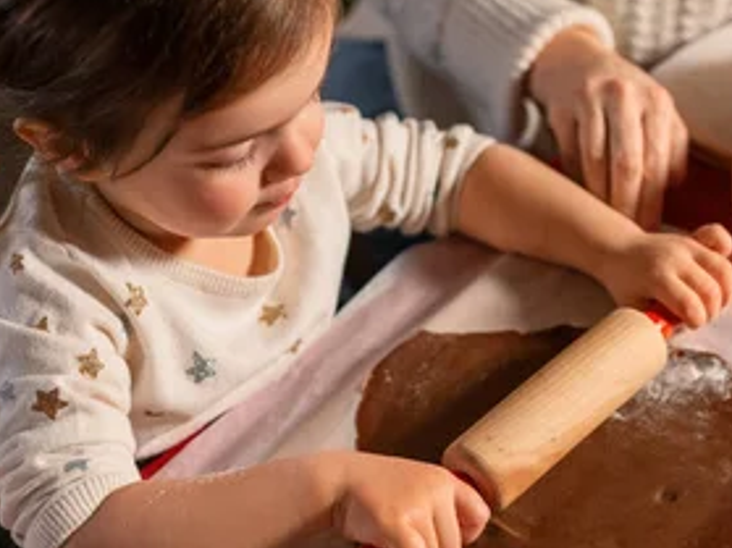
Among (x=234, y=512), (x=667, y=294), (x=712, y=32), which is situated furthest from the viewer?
(x=712, y=32)

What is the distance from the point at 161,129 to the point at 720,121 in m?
0.49

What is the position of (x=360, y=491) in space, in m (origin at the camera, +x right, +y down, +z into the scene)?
(0.00, 0.12, 0.64)

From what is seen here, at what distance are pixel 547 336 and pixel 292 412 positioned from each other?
0.58ft

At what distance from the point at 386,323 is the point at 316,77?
0.22m

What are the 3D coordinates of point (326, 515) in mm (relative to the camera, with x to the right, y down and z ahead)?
(-21, 130, 650)

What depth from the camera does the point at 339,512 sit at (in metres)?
0.65

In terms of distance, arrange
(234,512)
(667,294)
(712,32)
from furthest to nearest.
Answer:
(712,32)
(667,294)
(234,512)

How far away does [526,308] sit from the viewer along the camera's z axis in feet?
2.72

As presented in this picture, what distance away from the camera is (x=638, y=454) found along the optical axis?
0.71 m

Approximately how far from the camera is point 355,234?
1.04m

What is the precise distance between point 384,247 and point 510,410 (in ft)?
1.28

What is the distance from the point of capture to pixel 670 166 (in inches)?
34.8

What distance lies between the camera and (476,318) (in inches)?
32.3

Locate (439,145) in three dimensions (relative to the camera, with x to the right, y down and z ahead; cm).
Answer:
(5, -9, 90)

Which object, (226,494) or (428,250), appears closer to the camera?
(226,494)

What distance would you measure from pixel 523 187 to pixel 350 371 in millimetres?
185

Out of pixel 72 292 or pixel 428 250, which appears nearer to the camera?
pixel 72 292

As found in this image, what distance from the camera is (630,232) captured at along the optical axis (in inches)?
32.4

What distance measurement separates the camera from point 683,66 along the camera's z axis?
1.00m

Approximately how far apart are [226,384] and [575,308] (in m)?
0.24

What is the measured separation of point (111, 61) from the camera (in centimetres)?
61

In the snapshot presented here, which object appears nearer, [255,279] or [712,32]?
[255,279]
